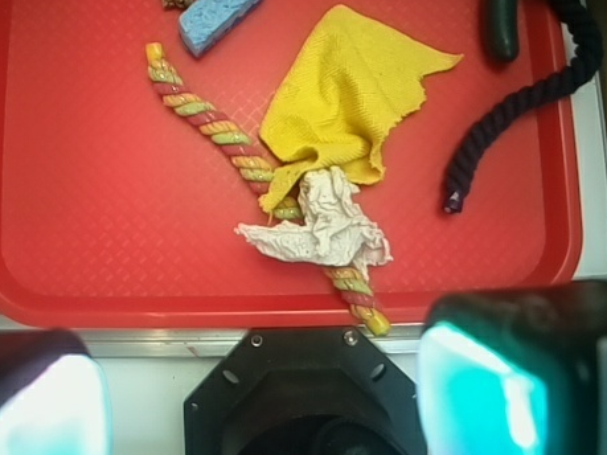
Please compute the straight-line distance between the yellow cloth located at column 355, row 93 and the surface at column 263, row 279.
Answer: 13.3 centimeters.
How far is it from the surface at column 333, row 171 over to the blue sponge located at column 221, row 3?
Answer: 13.2 centimeters.
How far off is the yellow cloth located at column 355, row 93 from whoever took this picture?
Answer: 27.3 centimeters.
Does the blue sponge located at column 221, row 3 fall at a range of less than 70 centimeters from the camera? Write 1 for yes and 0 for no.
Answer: 1
